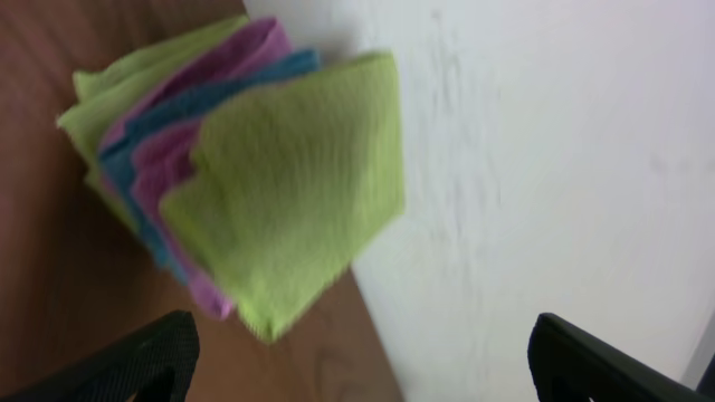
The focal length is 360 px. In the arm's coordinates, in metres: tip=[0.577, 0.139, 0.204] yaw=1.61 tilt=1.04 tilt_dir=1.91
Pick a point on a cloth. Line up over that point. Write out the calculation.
Cloth: at (286, 200)
Where the gripper would land: (41, 218)
Offset right in the picture ≈ 0.054 m
Offset up in the picture ≈ 0.018 m
Picture right, in the arm's axes = (cos(yaw), sin(yaw)) = (cos(1.61), sin(1.61)) = (-0.039, 0.999)
Picture up, in the arm's axes = (-sin(yaw), cos(yaw)) = (-0.999, -0.039)
Move = offset right * picture right + offset up * picture up = 0.054 * (-0.039, 0.999) + 0.018 * (-0.999, -0.039) = (-0.020, 0.053) m
Goal = tip + move = (0.577, 0.139) + (-0.020, 0.053) = (0.557, 0.192) m
Distance to move = sqrt((-0.020)^2 + 0.053^2) = 0.057 m
Lined up already (within 0.02 m)? 0.057 >= 0.02, so no
